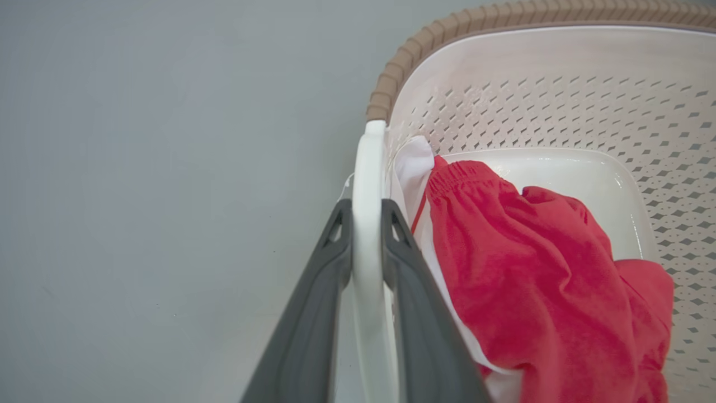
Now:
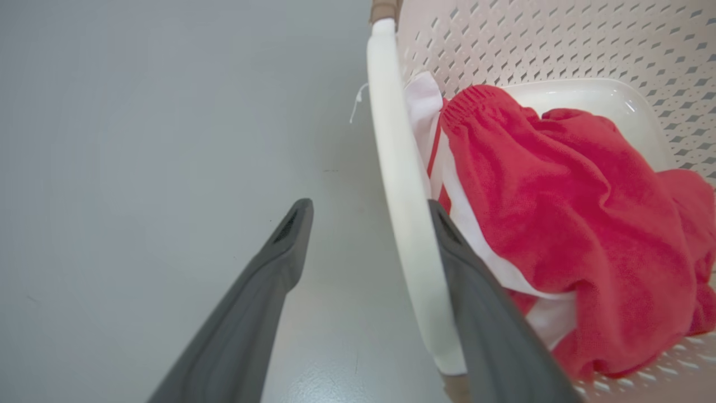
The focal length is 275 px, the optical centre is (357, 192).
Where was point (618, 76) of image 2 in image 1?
[606, 150]
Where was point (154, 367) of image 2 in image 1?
[135, 370]
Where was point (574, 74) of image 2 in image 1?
[564, 144]
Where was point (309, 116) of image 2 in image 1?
[317, 147]
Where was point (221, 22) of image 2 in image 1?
[247, 47]
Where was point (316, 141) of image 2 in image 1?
[320, 172]
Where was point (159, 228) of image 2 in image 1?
[160, 235]
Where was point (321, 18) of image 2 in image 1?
[341, 57]
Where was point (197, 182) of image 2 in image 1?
[203, 196]
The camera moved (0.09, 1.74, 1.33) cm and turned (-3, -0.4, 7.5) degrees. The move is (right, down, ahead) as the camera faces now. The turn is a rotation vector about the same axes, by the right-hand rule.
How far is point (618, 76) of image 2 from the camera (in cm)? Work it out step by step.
In image 1: (606, 150)
Lens distortion: too large to triangulate
Estimated depth ~ 21.3 cm
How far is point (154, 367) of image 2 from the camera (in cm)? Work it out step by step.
In image 1: (135, 370)
Lens distortion: too large to triangulate
Estimated depth ~ 20.7 cm
